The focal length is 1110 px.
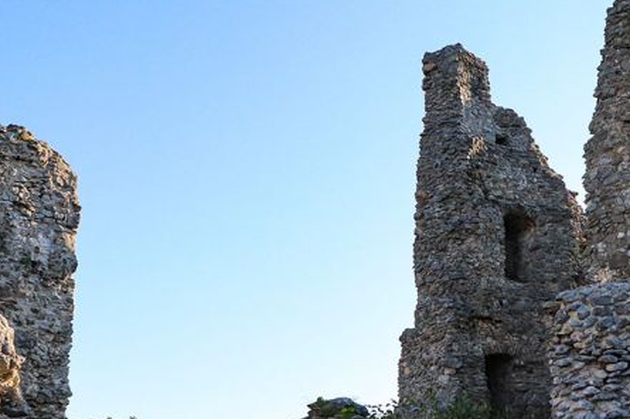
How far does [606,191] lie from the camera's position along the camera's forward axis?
12.9 metres

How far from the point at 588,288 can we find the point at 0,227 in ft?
33.2

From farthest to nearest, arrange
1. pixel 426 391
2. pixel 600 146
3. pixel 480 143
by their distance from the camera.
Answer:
pixel 480 143, pixel 426 391, pixel 600 146

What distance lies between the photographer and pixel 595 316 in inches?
383

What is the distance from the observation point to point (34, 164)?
58.3 feet

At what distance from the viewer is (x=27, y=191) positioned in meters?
17.6

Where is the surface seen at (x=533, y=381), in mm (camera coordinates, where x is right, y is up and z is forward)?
(3411, -2704, 17122)

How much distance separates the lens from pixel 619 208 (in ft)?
41.8

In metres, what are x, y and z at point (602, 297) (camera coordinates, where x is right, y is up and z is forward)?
(2.58, -0.80, 9.75)

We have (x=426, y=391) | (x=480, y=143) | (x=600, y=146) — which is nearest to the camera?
(x=600, y=146)

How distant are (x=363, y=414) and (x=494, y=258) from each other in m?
8.14

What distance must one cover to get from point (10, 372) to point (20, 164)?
33.4 feet

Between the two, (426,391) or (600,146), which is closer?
(600,146)

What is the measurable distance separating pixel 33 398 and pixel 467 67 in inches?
345

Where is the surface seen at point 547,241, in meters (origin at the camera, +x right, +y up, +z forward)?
(3.90, -0.53, 18.42)

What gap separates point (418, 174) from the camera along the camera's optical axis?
60.7 feet

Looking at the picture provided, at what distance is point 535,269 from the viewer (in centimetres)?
1819

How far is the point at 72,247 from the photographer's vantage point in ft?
58.6

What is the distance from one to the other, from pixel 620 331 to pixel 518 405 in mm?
7649

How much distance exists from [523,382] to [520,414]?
20.4 inches

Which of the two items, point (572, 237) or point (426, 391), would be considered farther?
point (572, 237)

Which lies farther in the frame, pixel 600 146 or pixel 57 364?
pixel 57 364

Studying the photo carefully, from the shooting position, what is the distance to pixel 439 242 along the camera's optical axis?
17704 millimetres
